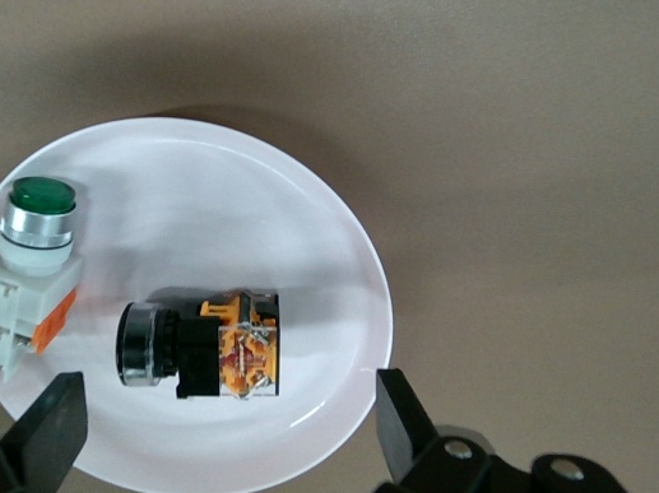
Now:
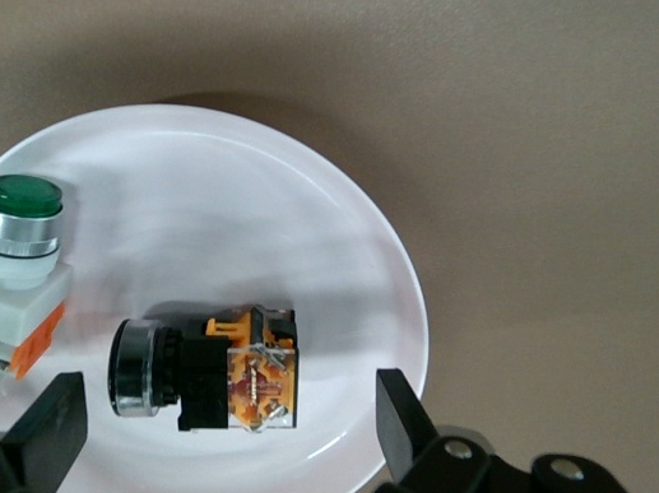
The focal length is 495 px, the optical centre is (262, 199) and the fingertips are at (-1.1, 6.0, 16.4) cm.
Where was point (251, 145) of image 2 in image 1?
[240, 153]
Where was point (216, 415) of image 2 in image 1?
[209, 384]
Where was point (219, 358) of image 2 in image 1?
[212, 335]
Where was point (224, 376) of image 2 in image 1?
[216, 350]
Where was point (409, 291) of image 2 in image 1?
[377, 280]
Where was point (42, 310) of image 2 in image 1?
[58, 294]
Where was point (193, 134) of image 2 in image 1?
[189, 142]
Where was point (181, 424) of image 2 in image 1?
[179, 393]
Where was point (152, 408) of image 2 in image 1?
[154, 379]
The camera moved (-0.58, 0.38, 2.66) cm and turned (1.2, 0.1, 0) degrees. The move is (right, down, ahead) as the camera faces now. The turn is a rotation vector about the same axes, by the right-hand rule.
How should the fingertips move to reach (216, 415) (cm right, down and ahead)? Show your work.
Match in image 1: (209, 384)
Lens distortion: small
With the camera's turn undone = (209, 384) rotated by (-1.2, -0.1, 0) degrees = (208, 396)
Disparity in y = 396 - 415 = -19 px
Pixels from centre = 396 - 199 = 197 px
Depth = (focal length * move down - pixels from centre * move ahead) / disparity = (495 * 0.38 - 197 * 2.66) / (-19) = (188.1 - 524.02) / (-19) = -335.92 / (-19) = 17.7 cm
Right of the camera = (x - centre x) * depth / focal length = (216 - 262) * 17.7 / 495 = -1.6 cm
Down from the camera = (y - centre y) * depth / focal length = (415 - 199) * 17.7 / 495 = 7.7 cm
Offset = (right, down, depth) - fingertips = (-1.6, 7.7, 17.7) - (-1.1, 6.0, 16.4) = (-0.5, 1.7, 1.3) cm
Is that point where the fingertips would close? no
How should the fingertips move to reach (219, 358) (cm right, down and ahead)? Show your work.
Match in image 1: (212, 335)
Lens distortion: small
With the camera's turn undone = (212, 335) rotated by (-1.2, -0.1, 0) degrees = (211, 346)
Disparity in y = 346 - 358 = -12 px
Pixels from centre = 346 - 199 = 147 px
Depth = (focal length * move down - pixels from centre * move ahead) / disparity = (495 * 0.38 - 147 * 2.66) / (-12) = (188.1 - 391.02) / (-12) = -202.92 / (-12) = 16.9 cm
Right of the camera = (x - centre x) * depth / focal length = (219 - 262) * 16.9 / 495 = -1.5 cm
Down from the camera = (y - centre y) * depth / focal length = (358 - 199) * 16.9 / 495 = 5.4 cm
Offset = (right, down, depth) - fingertips = (-1.5, 5.4, 16.9) - (-1.1, 6.0, 16.4) = (-0.4, -0.6, 0.5) cm
Is that point where the fingertips would close? maybe
